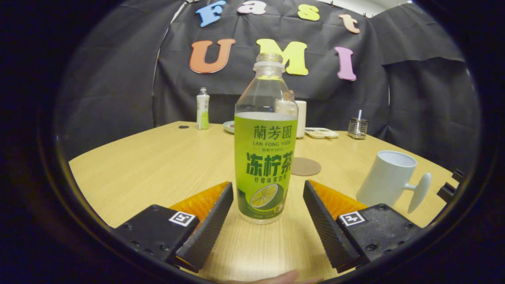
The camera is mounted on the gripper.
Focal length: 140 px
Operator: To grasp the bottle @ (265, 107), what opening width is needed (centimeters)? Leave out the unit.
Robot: 5.4
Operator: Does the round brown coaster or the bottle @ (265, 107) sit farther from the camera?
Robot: round brown coaster
